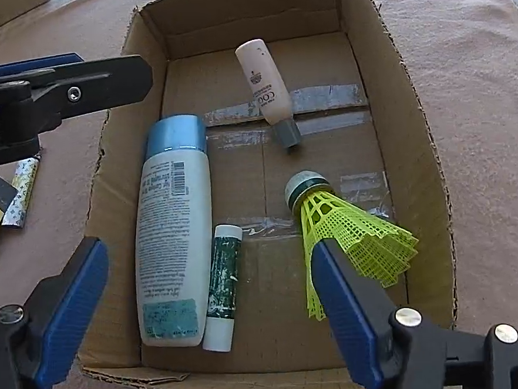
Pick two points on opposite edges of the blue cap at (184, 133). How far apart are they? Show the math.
True span ≈ 3.9 cm
Opposite edges: (147, 138), (205, 131)
Span in the image = √((205 − 147)² + (138 − 131)²) = 58 px
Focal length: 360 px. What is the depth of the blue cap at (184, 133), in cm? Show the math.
Distance from the camera = focal length × true span ÷ span in the image = 360 × 3.9 ÷ 58 = 24.2 cm
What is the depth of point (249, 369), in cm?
17.1
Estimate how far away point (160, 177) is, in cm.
21.5
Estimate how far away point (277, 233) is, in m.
0.21
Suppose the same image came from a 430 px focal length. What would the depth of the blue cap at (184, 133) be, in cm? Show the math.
Distance from the camera = focal length × true span ÷ span in the image = 430 × 3.9 ÷ 58 = 28.9 cm
